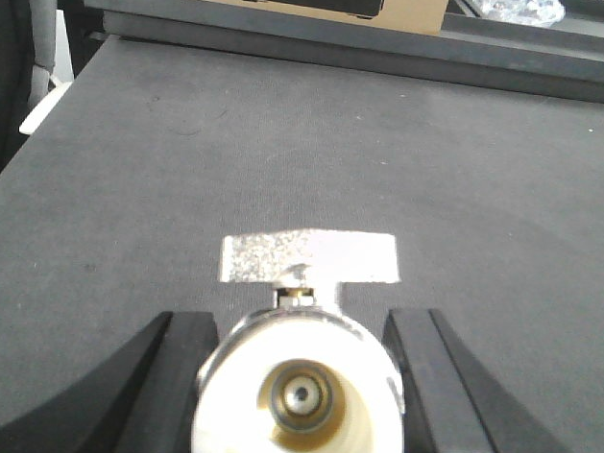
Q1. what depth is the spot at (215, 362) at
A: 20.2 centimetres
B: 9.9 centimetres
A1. B

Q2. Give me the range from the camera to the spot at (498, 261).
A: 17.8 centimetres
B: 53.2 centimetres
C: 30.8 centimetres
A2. B

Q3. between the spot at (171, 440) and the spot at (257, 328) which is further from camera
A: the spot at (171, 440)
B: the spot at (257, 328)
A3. B

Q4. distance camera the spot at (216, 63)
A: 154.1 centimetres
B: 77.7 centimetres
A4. B

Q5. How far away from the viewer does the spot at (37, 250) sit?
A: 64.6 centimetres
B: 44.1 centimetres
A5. B

